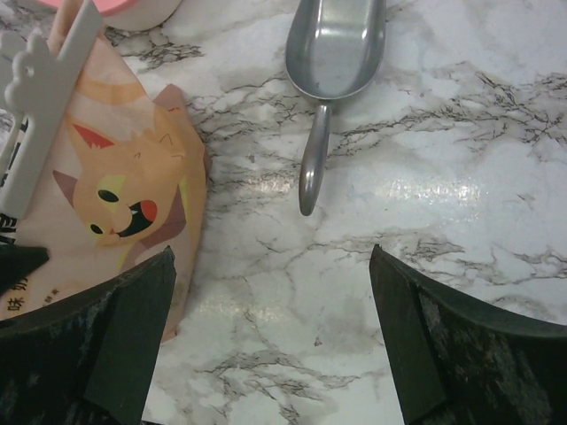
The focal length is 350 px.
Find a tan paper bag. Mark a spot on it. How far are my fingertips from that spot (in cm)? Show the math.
Where the fingertips would meet: pixel (271, 260), depth ≈ 14.9 cm
Tan paper bag: pixel (120, 190), depth ≈ 24.0 cm
Ahead = object depth − fingertip depth = 24.0 − 14.9 = 9.1 cm
Right of the fingertips ≈ -10.9 cm
Down from the fingertips ≈ -3.6 cm
Total distance = √(ahead² + right² + down²) = √(9.1² + (-10.9)² + (-3.6)²) = 14.6 cm
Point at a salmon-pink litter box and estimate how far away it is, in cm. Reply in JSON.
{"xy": [130, 15], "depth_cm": 30.5}
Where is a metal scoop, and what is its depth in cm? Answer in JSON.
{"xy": [335, 39], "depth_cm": 32.0}
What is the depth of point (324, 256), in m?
0.32
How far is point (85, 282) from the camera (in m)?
0.23
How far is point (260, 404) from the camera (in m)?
0.33
